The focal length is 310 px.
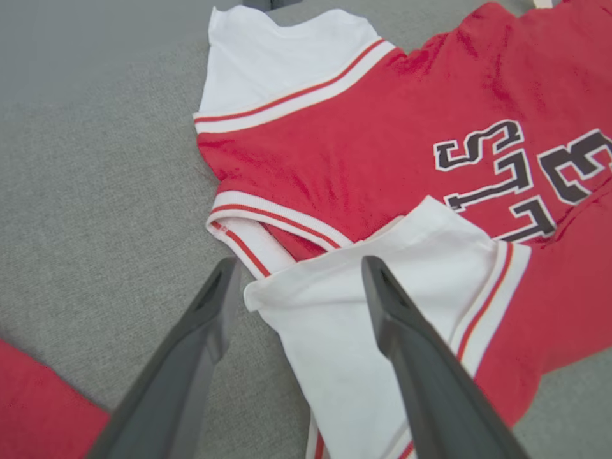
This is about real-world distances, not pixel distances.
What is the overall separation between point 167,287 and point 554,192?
24.7 centimetres

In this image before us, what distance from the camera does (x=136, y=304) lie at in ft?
0.555

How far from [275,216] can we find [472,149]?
0.141 meters

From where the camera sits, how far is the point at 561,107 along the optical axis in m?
0.225

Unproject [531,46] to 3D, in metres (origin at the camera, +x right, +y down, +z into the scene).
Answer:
(0.169, -0.138, 0.230)

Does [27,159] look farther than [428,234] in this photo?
Yes

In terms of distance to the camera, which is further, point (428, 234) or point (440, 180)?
point (440, 180)

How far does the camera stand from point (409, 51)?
0.832ft

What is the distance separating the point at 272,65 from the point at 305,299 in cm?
17.8

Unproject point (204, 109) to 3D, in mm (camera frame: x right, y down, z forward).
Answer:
(-68, -81, 216)

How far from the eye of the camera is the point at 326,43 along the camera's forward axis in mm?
249

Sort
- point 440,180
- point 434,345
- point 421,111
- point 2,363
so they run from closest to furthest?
point 434,345, point 2,363, point 440,180, point 421,111

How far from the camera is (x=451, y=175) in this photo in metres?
0.203

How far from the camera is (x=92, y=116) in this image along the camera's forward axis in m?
0.225

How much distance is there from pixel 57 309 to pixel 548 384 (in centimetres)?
27.7

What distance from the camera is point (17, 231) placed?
18.6 cm

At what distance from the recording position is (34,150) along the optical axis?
213 mm

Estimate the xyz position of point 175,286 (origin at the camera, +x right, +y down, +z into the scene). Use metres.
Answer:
(-0.073, 0.032, 0.173)

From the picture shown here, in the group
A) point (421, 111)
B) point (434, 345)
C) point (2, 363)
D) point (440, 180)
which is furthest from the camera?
point (421, 111)

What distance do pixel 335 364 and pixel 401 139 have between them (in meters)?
0.150

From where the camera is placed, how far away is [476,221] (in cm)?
19.1

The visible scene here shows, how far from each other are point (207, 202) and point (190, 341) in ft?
0.437
